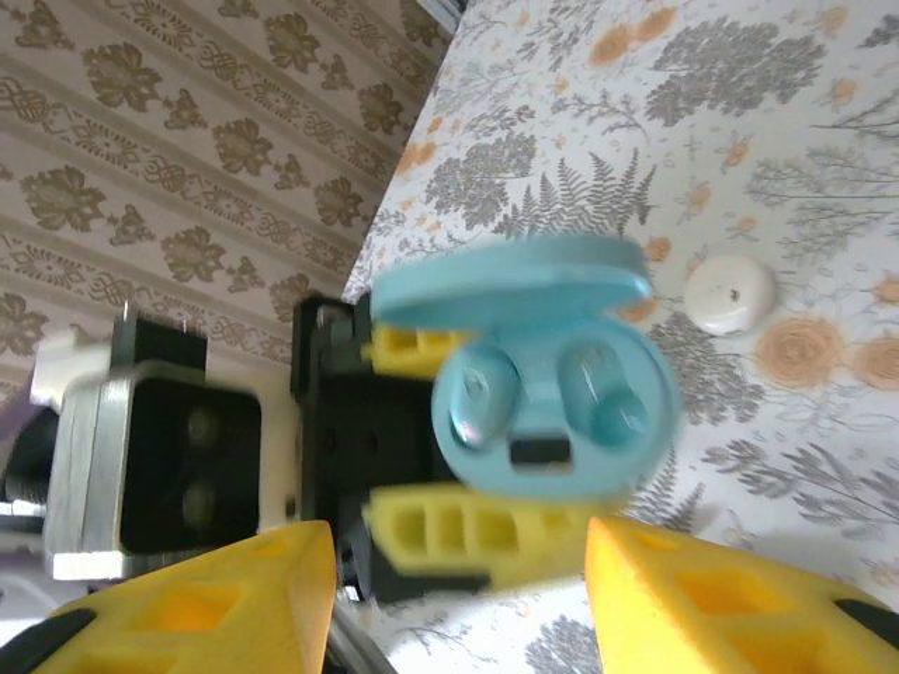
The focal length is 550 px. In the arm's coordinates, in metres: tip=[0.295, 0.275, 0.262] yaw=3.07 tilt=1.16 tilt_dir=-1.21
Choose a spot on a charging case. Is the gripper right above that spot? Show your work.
Charging case: at (585, 406)
Spot straight below the gripper: (841, 612)
Error right in the image ≈ 0.011 m, ignoring height (the point only appears left of the landing spot because of the viewpoint)
Error up in the image ≈ 0.032 m
Image right, in the arm's axes = (cos(yaw), sin(yaw)) = (cos(3.07), sin(3.07)) = (-0.997, 0.072)
Image up, in the arm's axes = (-sin(yaw), cos(yaw)) = (-0.072, -0.997)
Move = error right * image right + error up * image up = 0.011 * (-0.997, 0.072) + 0.032 * (-0.072, -0.997) = (-0.013, -0.031) m
New position = tip + move = (0.295, 0.275) + (-0.013, -0.031) = (0.282, 0.244) m
Distance to move = sqrt((-0.013)^2 + (-0.031)^2) = 0.034 m
Lined up (within 0.02 m)? 0.034 >= 0.02, so no
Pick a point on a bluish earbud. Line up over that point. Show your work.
Bluish earbud: at (485, 386)
Spot straight below the gripper: (841, 612)
Error right in the image ≈ -0.006 m
Error up in the image ≈ 0.038 m
Image right, in the arm's axes = (cos(yaw), sin(yaw)) = (cos(3.07), sin(3.07)) = (-0.997, 0.072)
Image up, in the arm's axes = (-sin(yaw), cos(yaw)) = (-0.072, -0.997)
Move = error right * image right + error up * image up = -0.006 * (-0.997, 0.072) + 0.038 * (-0.072, -0.997) = (0.003, -0.038) m
New position = tip + move = (0.295, 0.275) + (0.003, -0.038) = (0.298, 0.237) m
Distance to move = sqrt(0.003^2 + (-0.038)^2) = 0.038 m
Lined up before the move (within 0.02 m)? 0.038 >= 0.02, so no
